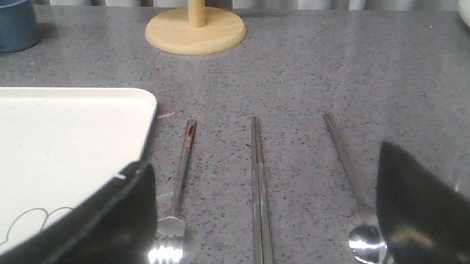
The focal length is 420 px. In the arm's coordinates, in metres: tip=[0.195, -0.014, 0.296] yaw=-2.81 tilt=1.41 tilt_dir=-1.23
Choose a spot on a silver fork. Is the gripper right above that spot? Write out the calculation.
Silver fork: pixel (176, 197)
Going straight down, the gripper lands: below the image
Offset right in the image ≈ -0.082 m
Offset up in the image ≈ 0.170 m
Image right, in the arm's axes = (cos(yaw), sin(yaw)) = (cos(-2.81), sin(-2.81)) = (-0.946, -0.326)
Image up, in the arm's axes = (-sin(yaw), cos(yaw)) = (0.326, -0.946)
Move = offset right × image right + offset up × image up = -0.082 × (-0.946, -0.326) + 0.170 × (0.326, -0.946) = (0.133, -0.134) m
Goal = tip + move = (0.195, -0.014) + (0.133, -0.134) = (0.328, -0.148) m
Length of the move = √(0.133² + (-0.134)²) = 0.189 m
Lined up (within 0.02 m)? 0.189 ≥ 0.02, so no
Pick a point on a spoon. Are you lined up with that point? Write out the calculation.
Spoon: pixel (353, 189)
Going straight down, the gripper lands: below the image
Offset right in the image ≈ 0.071 m
Offset up in the image ≈ 0.185 m
Image right, in the arm's axes = (cos(yaw), sin(yaw)) = (cos(-2.81), sin(-2.81)) = (-0.946, -0.326)
Image up, in the arm's axes = (-sin(yaw), cos(yaw)) = (0.326, -0.946)
Move = offset right × image right + offset up × image up = 0.071 × (-0.946, -0.326) + 0.185 × (0.326, -0.946) = (-0.007, -0.198) m
Goal = tip + move = (0.195, -0.014) + (-0.007, -0.198) = (0.188, -0.212) m
Length of the move = √((-0.007)² + (-0.198)²) = 0.198 m
Lined up (within 0.02 m)? 0.198 ≥ 0.02, so no
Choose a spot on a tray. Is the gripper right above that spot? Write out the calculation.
Tray: pixel (60, 151)
Going straight down, the gripper lands: below the image
Offset right in the image ≈ -0.200 m
Offset up in the image ≈ 0.222 m
Image right, in the arm's axes = (cos(yaw), sin(yaw)) = (cos(-2.81), sin(-2.81)) = (-0.946, -0.326)
Image up, in the arm's axes = (-sin(yaw), cos(yaw)) = (0.326, -0.946)
Move = offset right × image right + offset up × image up = -0.200 × (-0.946, -0.326) + 0.222 × (0.326, -0.946) = (0.262, -0.145) m
Goal = tip + move = (0.195, -0.014) + (0.262, -0.145) = (0.457, -0.159) m
Length of the move = √(0.262² + (-0.145)²) = 0.299 m
Lined up (within 0.02 m)? 0.299 ≥ 0.02, so no
